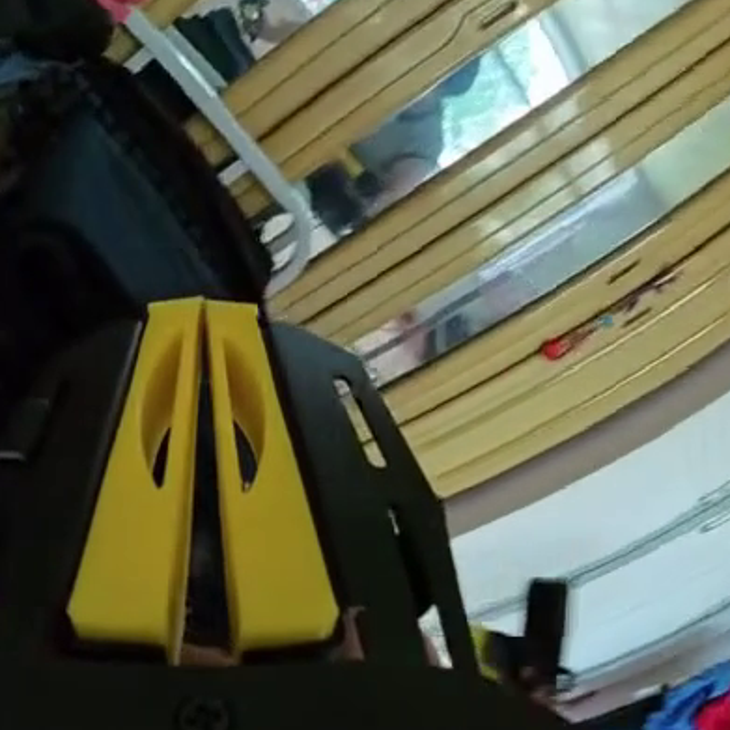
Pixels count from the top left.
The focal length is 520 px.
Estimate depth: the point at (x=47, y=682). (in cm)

4.5 cm

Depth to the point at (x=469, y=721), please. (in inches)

2.1 in

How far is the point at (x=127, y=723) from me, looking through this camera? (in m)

0.044 m

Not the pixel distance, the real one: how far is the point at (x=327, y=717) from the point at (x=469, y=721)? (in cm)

1.7 cm

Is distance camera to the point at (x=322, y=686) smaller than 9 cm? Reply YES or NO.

YES

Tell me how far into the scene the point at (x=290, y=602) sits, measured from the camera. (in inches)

2.7 in

